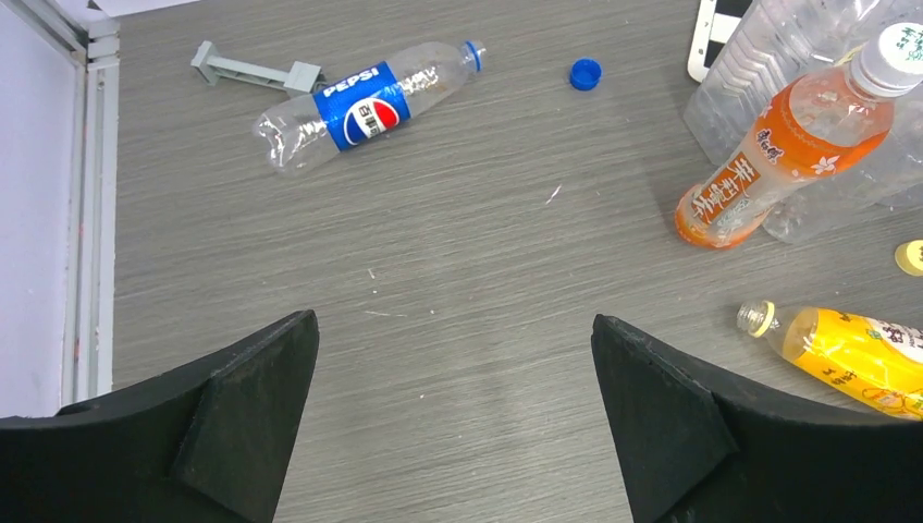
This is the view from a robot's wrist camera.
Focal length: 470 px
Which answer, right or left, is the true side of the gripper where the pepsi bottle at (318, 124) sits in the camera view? left
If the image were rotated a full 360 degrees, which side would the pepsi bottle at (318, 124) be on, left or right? left
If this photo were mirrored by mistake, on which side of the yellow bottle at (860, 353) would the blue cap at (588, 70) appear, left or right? right
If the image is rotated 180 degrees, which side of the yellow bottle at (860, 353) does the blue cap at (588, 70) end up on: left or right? right
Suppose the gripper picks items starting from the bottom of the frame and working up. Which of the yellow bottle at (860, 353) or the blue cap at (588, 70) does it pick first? the yellow bottle
